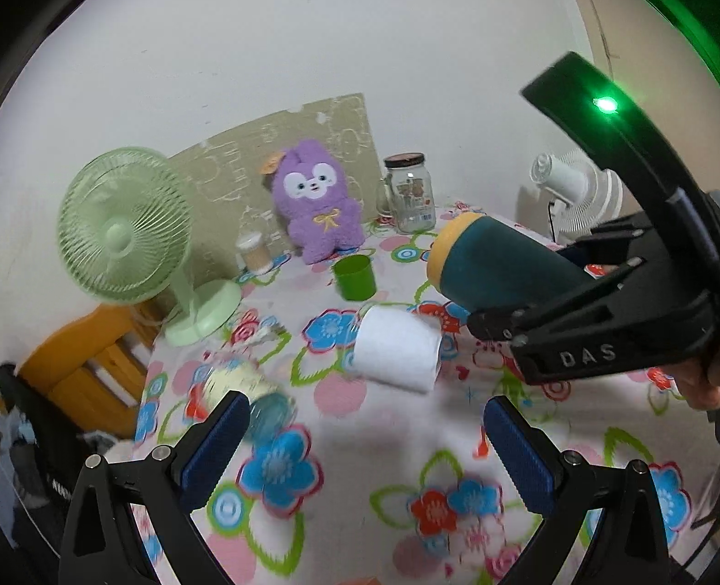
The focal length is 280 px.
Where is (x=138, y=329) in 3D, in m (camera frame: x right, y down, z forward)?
(-0.473, 0.069, 0.460)

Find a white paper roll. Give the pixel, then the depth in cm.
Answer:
(399, 350), 22.2 cm

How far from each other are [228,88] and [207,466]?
567mm

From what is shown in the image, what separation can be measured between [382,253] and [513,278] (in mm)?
342

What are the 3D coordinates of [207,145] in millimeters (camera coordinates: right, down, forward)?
(-281, -278, 415)

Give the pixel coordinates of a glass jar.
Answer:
(408, 191)

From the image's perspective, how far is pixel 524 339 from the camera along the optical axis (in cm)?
9.4

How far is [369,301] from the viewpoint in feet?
1.23

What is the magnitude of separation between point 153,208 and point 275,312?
23.4 cm

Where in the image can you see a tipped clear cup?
(252, 396)

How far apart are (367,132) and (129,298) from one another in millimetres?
524

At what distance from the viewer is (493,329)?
14.1 centimetres

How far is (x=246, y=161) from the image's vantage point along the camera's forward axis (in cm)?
46.2

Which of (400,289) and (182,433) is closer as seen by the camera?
(182,433)

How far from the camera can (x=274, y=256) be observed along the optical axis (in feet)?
1.87

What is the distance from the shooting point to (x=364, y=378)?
0.895 feet

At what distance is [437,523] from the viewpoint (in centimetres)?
14.4

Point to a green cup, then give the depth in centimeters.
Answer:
[354, 277], 35.7 centimeters

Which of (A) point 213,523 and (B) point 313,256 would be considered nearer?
(A) point 213,523

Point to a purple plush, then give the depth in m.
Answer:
(318,199), 0.456 m

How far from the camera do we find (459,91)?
0.53 m

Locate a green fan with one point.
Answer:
(129, 221)
